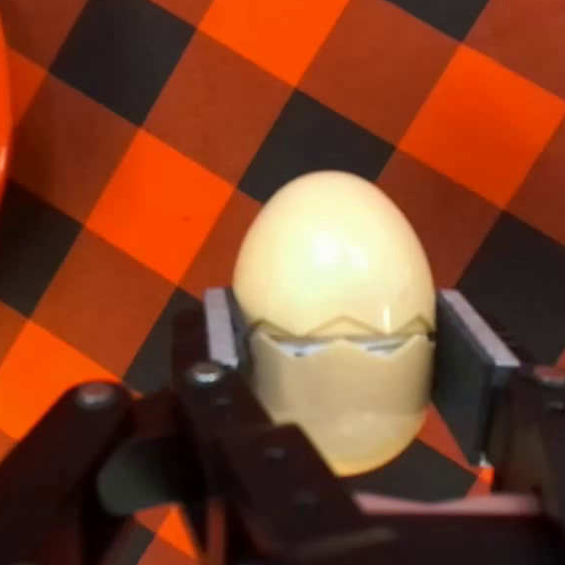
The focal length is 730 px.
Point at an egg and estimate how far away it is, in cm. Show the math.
Location: (332, 256)
Opposite edges: (306, 174), (376, 468)
Size in the image = √((376 − 306)² + (468 − 174)²) = 302 px
Actual size ≈ 6.5 cm
Depth = focal length × actual size / size in the image = 730 × 6.5 / 302 = 15.7 cm
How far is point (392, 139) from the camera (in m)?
0.255
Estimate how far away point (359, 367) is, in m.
0.143
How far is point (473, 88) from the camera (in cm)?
25.1
